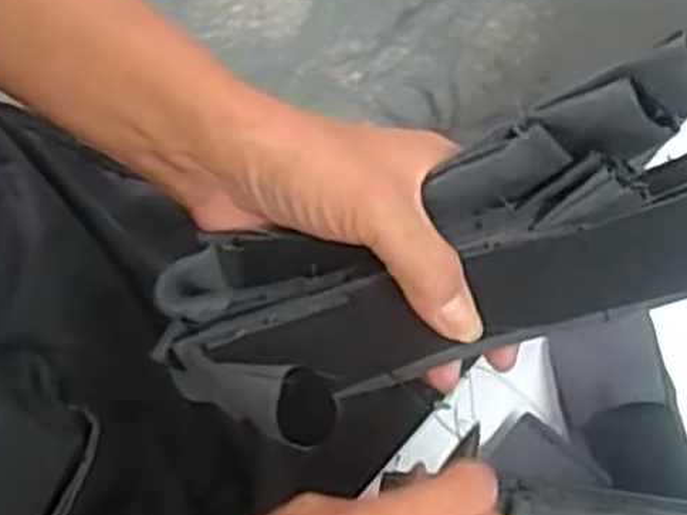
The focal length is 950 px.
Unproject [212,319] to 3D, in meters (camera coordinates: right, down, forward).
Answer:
(-0.043, 0.021, 0.337)

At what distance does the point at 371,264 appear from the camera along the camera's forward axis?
1.069 feet

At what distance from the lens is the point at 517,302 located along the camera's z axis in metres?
0.315

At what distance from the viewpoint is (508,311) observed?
12.44 inches

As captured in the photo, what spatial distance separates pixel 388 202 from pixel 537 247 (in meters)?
0.051

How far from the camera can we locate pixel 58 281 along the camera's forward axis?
0.417 metres

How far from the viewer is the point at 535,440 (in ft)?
1.284

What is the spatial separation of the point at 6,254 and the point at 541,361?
22.3 cm

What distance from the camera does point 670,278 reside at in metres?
0.303

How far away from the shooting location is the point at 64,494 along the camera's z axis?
1.381ft

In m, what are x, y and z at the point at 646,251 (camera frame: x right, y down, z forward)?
(0.100, -0.002, 0.299)

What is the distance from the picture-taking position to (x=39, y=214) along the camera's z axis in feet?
1.378

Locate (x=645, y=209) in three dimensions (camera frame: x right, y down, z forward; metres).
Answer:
(0.096, -0.015, 0.291)

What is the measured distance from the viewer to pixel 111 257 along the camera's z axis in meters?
0.446

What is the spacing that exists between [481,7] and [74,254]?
0.969 m
